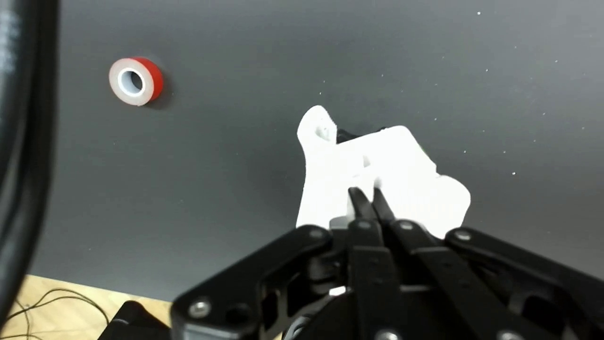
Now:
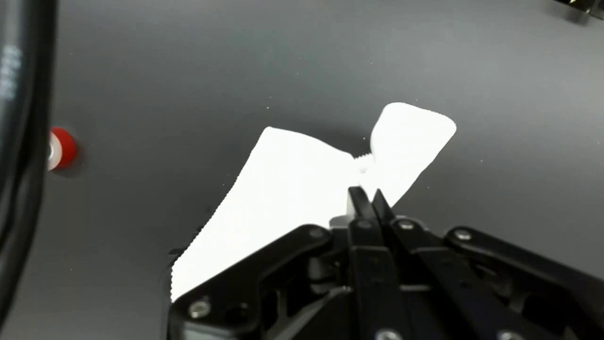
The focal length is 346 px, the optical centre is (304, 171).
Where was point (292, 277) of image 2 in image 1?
on the gripper
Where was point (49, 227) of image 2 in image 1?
[152, 163]
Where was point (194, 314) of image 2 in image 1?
on the gripper
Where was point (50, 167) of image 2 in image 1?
[141, 102]
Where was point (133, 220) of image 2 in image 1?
[231, 146]
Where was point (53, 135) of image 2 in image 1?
[140, 65]
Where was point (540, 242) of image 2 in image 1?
out of view
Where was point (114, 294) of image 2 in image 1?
[224, 219]
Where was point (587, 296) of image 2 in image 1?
on the gripper
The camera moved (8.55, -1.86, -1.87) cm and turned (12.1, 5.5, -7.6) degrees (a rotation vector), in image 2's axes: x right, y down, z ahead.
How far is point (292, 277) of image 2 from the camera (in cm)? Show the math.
Same point in image 1: it moves with the camera, so can't triangulate
Estimated depth ≈ 11.2 cm
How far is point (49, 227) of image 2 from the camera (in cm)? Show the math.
Same point in image 1: (152, 163)
Lens distortion: small
With the camera's turn undone = (152, 163) rotated by (-12.1, -5.5, 7.6) degrees = (106, 214)
Parallax in x = 106 - 49 = 57 px
Pixels from centre = 106 - 304 = -198 px
Depth = (focal length × move right - pixels from centre × move ahead) / parallax = (346 × 8.55 - (-198) × (-1.87)) / 57 = (2958.3 - 370.26) / 57 = 2588.04 / 57 = 45.4 cm
